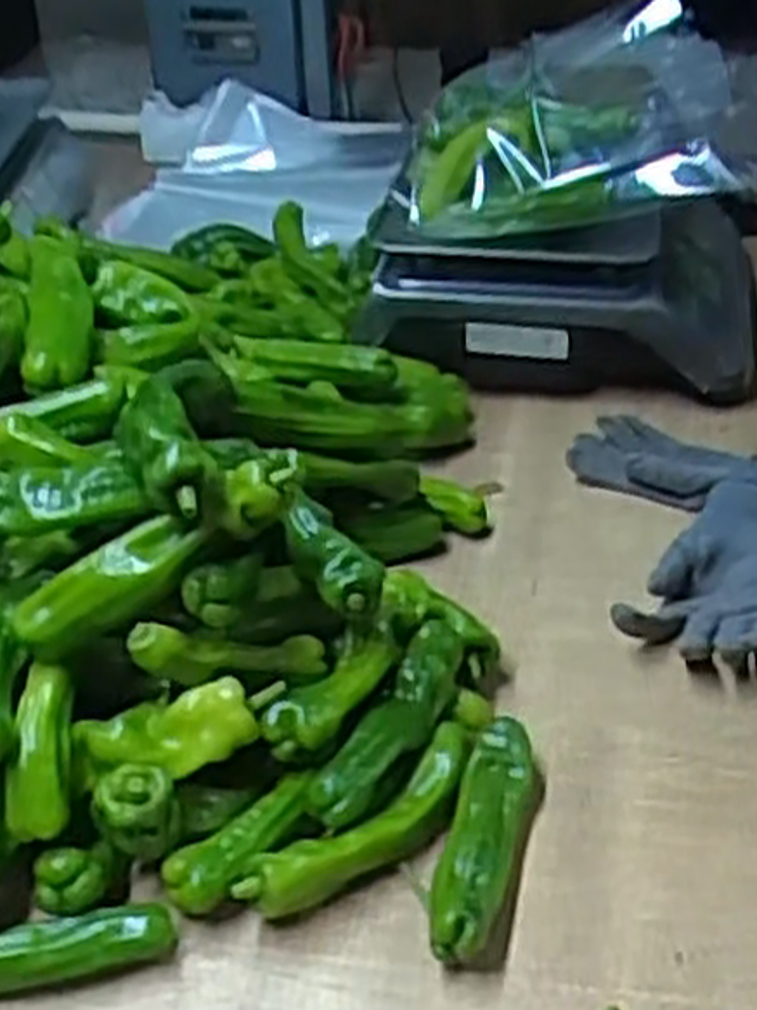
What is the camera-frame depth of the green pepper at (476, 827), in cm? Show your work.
Opposite edges: (514, 717), (455, 971)
Real size parallel to the image plane ~ 13.8 cm
Size in pixels = sqrt((514 - 455)**2 + (971 - 717)**2) = 261 px
Focal length ~ 1280 px
Depth = focal length * real size / size in pixels = 1280 * 13.8 / 261 = 67.7 cm
